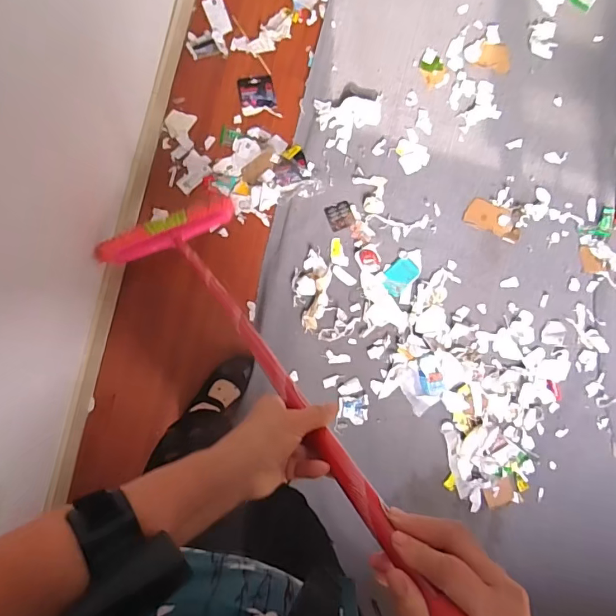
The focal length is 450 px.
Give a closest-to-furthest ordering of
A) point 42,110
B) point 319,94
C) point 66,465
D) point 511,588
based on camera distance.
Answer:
1. point 511,588
2. point 42,110
3. point 66,465
4. point 319,94

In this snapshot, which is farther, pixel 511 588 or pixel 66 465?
pixel 66 465

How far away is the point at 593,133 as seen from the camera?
1.395 m

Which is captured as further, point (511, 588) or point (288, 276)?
point (288, 276)

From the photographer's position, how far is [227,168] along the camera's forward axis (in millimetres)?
1288

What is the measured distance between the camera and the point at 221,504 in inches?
13.75

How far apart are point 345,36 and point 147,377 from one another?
1156 millimetres

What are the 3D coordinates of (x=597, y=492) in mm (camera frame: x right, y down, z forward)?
(901, 573, 1361)

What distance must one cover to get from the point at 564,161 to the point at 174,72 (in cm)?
119.9

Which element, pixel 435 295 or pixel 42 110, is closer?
pixel 42 110

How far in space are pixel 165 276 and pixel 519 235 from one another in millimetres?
1059

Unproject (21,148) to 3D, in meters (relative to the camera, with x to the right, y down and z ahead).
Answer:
(-0.503, -0.280, 0.797)

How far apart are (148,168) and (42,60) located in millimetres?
482

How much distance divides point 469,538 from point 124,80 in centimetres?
115.1

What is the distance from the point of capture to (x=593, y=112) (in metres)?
1.419

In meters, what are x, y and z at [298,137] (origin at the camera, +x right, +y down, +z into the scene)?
(-0.028, -0.500, 1.313)

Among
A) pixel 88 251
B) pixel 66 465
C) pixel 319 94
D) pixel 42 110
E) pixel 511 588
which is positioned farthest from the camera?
pixel 319 94

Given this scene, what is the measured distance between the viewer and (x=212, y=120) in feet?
4.278

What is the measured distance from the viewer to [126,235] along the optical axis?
3.626 ft

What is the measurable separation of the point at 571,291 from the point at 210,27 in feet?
4.363

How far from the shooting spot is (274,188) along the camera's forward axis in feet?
4.203

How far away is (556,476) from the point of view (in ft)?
4.468

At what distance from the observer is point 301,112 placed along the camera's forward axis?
1311mm
